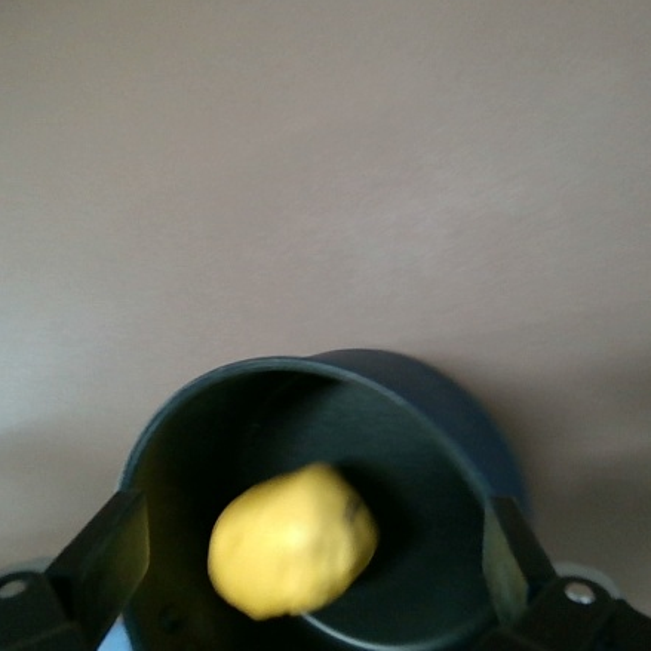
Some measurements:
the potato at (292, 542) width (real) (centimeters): 8
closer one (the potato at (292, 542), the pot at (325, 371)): pot
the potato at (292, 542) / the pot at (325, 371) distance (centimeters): 8
